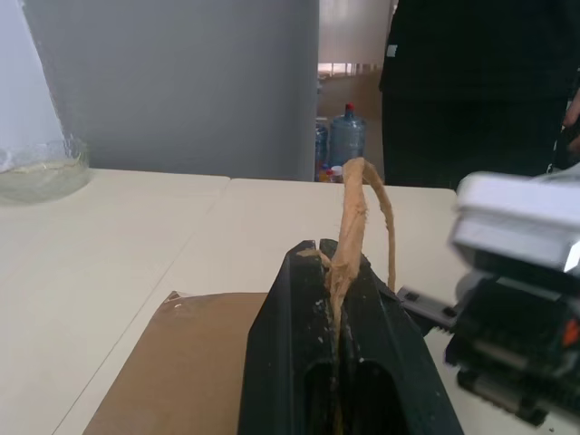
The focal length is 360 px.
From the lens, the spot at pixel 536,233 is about 10.2 cm away.
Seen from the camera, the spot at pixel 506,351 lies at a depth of 11.9 cm.
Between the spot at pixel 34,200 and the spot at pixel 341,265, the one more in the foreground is the spot at pixel 341,265.
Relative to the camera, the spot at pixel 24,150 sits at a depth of 65.4 cm.
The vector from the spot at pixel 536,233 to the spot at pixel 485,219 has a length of 1.4 cm.
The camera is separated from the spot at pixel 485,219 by 11.0 cm.
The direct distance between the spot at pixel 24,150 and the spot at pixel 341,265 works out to 78.0 cm.
